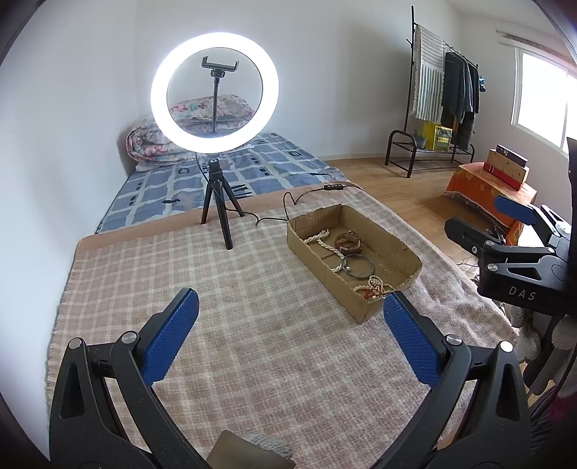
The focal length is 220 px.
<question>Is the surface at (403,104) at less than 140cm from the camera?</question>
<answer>Nope</answer>
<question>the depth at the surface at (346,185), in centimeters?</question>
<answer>Approximately 77.7cm</answer>
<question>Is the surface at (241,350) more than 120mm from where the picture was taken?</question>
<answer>Yep</answer>
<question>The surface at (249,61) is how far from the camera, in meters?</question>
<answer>Approximately 0.339m</answer>
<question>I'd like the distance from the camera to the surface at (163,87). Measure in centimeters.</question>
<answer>Approximately 30.5cm</answer>
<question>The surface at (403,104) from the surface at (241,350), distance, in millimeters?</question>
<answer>Approximately 2598mm</answer>
